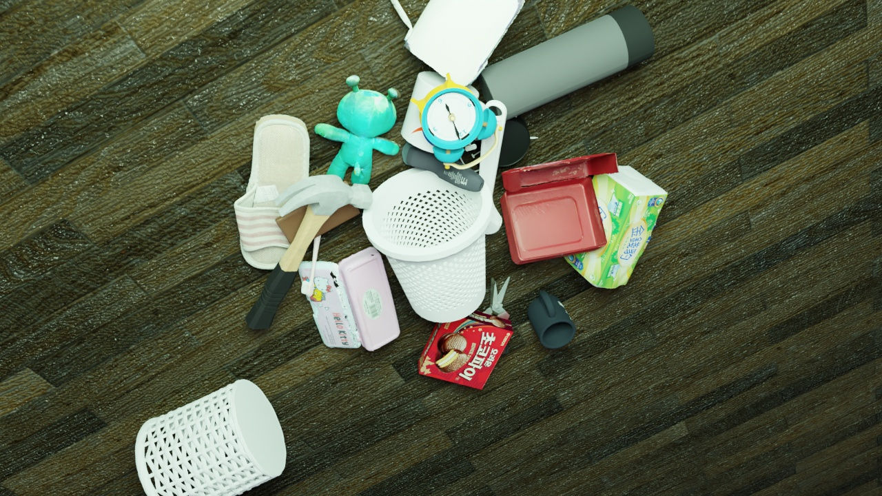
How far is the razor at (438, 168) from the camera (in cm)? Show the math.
Edge pixels: (401, 151), (483, 185)
Real size parallel to the image plane ≈ 13.4 cm
Size in pixels = √((483 − 401)² + (185 − 151)²) = 89 px
Focal length ≈ 630 px
Distance = focal length × real size ÷ size in pixels = 630 × 13.4 ÷ 89 = 94.9 cm
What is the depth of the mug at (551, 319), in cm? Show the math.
Edge pixels: (539, 291), (569, 341)
Real size parallel to the image plane ≈ 11.2 cm
Size in pixels = √((569 − 539)² + (341 − 291)²) = 58 px
Distance = focal length × real size ÷ size in pixels = 630 × 11.2 ÷ 58 = 121.7 cm
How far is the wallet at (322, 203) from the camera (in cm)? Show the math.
Edge pixels: (280, 229), (366, 186)
Real size parallel to the image plane ≈ 14.9 cm
Size in pixels = √((366 − 280)² + (229 − 186)²) = 96 px
Distance = focal length × real size ÷ size in pixels = 630 × 14.9 ÷ 96 = 97.8 cm
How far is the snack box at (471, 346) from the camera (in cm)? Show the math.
Edge pixels: (429, 336), (502, 354)
Real size parallel to the image plane ≈ 14.4 cm
Size in pixels = √((502 − 429)² + (354 − 336)²) = 75 px
Distance = focal length × real size ÷ size in pixels = 630 × 14.4 ÷ 75 = 121.0 cm
